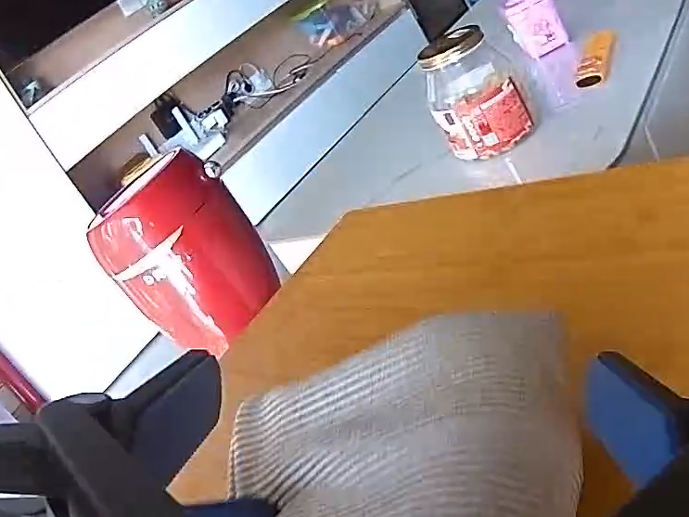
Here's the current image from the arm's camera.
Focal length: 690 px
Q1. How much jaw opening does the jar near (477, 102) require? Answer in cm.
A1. 11 centimeters.

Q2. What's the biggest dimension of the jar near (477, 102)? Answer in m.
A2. 0.16 meters.

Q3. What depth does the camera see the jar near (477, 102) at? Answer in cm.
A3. 80 centimeters.

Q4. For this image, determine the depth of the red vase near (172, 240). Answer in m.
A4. 1.04 meters.

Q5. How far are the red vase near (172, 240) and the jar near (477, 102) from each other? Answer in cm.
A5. 54 centimeters.

